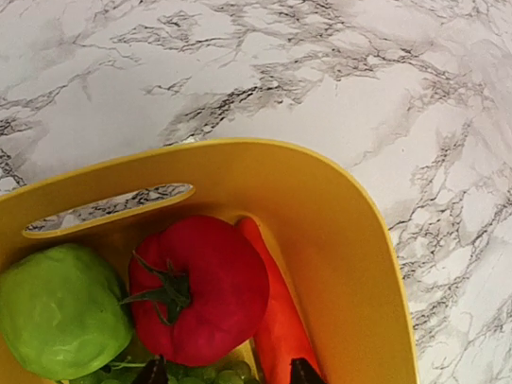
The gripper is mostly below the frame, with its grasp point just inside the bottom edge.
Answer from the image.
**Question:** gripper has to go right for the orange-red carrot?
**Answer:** yes

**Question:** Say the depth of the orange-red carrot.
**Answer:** 18.2 centimetres

